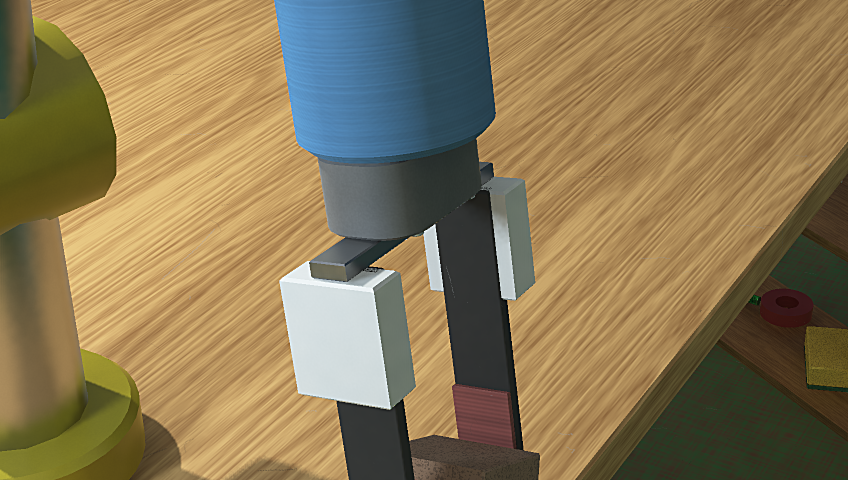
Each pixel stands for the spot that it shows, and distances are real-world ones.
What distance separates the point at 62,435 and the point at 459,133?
381mm

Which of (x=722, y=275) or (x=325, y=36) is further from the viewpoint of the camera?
(x=722, y=275)

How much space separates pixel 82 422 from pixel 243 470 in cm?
8.7

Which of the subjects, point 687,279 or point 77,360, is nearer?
point 77,360

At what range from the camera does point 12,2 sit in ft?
2.139

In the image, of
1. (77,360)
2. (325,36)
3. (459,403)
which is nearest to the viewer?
(325,36)

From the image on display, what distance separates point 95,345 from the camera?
35.27 inches

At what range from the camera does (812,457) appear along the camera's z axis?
72.27 inches

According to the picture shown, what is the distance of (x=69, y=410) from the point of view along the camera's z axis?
30.09 inches

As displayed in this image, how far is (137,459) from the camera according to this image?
78.7 cm

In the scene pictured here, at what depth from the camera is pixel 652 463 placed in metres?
1.832

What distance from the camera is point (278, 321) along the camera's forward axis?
91.4 centimetres

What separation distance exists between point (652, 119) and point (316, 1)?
2.407 ft

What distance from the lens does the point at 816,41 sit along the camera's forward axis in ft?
4.181

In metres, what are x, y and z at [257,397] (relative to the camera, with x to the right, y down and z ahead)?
(-0.094, 0.089, 0.846)

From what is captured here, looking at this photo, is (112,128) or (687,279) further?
(687,279)

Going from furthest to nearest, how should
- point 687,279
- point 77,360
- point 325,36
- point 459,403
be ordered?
point 687,279 → point 77,360 → point 459,403 → point 325,36

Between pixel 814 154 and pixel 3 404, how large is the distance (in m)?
0.621

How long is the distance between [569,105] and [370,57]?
741 mm

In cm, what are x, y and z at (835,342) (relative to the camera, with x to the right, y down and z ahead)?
(53.9, 13.4, 196.7)

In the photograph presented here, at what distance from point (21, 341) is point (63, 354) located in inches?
1.14

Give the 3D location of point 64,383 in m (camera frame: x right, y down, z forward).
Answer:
(-0.181, 0.072, 0.756)

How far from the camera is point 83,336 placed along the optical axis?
0.905 meters
